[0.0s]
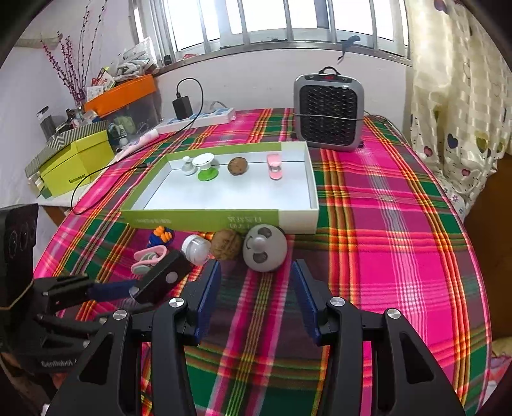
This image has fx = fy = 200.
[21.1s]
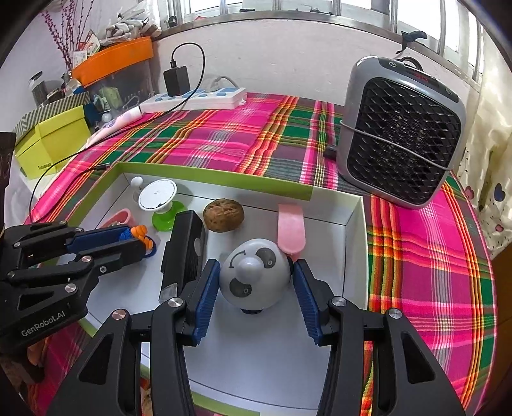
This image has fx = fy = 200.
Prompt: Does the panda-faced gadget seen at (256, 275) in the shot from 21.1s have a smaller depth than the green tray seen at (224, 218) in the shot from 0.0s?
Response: Yes

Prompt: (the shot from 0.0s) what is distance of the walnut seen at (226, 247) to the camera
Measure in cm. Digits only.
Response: 17.6

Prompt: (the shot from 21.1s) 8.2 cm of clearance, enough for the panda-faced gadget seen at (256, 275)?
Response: Yes

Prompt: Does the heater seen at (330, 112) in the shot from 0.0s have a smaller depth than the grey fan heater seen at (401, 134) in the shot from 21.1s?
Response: No

